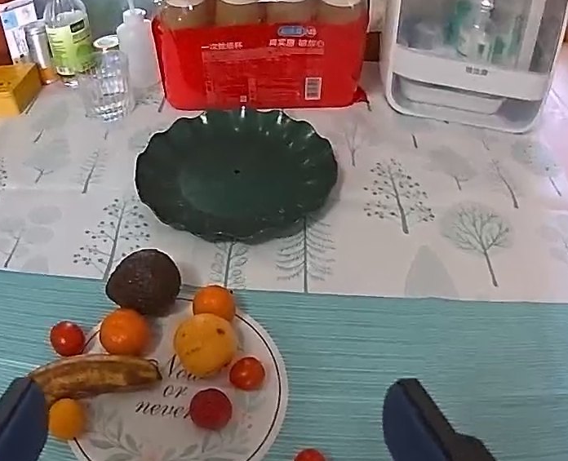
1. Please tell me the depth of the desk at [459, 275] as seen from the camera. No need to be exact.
20 inches
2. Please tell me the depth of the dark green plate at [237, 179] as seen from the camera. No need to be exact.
24 inches
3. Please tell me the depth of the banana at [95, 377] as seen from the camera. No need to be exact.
15 inches
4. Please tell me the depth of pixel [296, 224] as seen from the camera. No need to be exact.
22 inches
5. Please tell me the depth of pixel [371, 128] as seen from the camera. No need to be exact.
27 inches
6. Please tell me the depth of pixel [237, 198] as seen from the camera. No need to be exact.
23 inches
